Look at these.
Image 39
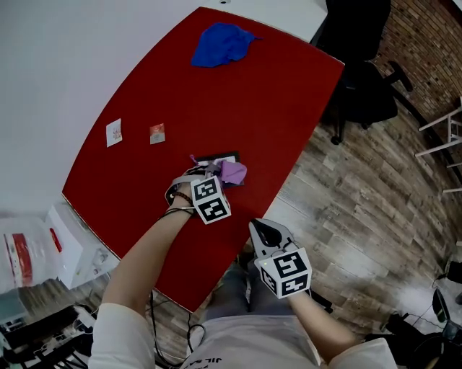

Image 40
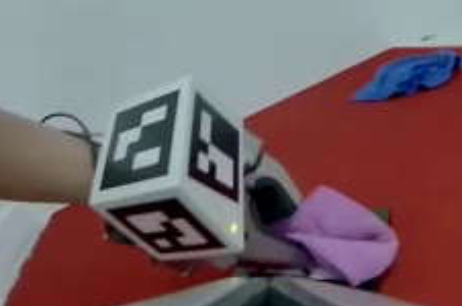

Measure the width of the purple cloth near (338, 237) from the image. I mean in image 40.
Just about 6.5 cm.
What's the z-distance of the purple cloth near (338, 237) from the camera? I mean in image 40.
About 25.8 cm from the camera.
